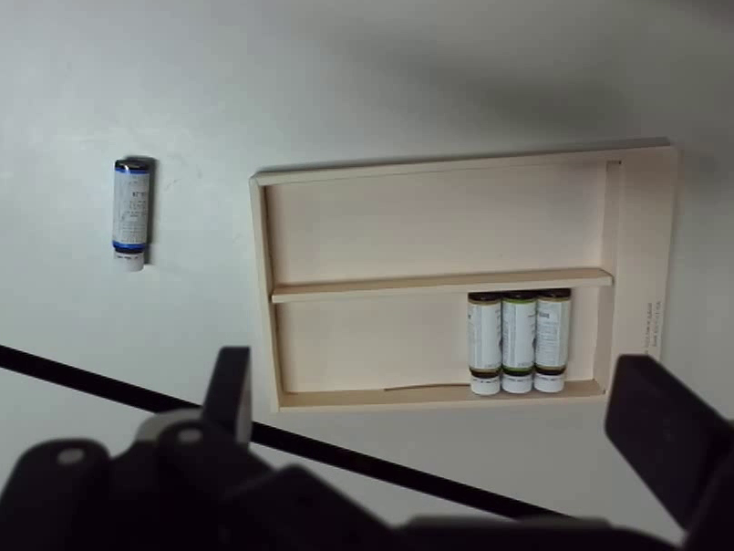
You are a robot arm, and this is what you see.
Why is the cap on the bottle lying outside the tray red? The cap on that bottle is white, not red.
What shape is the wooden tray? The wooden tray is rectangular.
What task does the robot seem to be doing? It seems to be placing small bottles into a wooden tray.
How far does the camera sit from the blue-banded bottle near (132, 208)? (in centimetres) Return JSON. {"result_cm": 46.3}
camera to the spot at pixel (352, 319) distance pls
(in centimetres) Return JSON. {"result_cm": 51.1}
